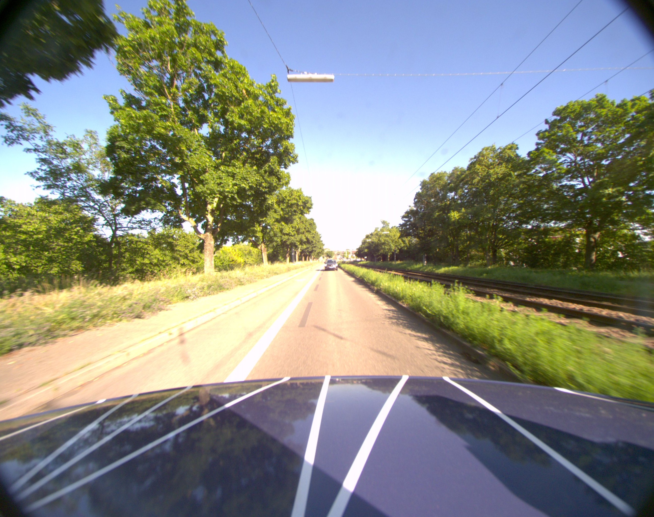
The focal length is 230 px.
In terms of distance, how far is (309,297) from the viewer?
10235mm

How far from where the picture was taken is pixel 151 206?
1031 cm

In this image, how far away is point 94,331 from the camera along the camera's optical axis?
16.6 feet

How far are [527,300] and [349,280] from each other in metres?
10.7

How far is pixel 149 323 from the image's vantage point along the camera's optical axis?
6.01m

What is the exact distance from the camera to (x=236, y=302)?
28.9 feet

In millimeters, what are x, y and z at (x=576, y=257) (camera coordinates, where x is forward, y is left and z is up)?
(29227, -31534, 490)

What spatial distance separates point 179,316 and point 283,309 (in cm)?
304

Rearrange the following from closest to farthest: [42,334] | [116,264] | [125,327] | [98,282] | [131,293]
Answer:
1. [42,334]
2. [125,327]
3. [131,293]
4. [98,282]
5. [116,264]

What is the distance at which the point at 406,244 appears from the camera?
64885 millimetres

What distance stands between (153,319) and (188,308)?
1.31 m

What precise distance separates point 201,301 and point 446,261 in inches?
2082

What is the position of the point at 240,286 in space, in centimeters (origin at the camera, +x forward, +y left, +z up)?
(1330, 507, -149)

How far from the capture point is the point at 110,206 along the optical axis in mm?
13967

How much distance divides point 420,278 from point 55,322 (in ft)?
56.9

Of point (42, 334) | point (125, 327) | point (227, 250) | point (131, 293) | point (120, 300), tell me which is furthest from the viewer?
point (227, 250)

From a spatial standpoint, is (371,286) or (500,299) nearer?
(500,299)

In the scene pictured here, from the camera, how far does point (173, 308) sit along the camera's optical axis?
7719 millimetres

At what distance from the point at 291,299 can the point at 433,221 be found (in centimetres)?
2742

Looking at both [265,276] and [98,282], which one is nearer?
[98,282]

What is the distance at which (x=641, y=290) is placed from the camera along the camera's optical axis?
794 cm

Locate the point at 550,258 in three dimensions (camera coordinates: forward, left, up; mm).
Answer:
(26456, -25596, 299)

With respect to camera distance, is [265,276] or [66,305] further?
[265,276]
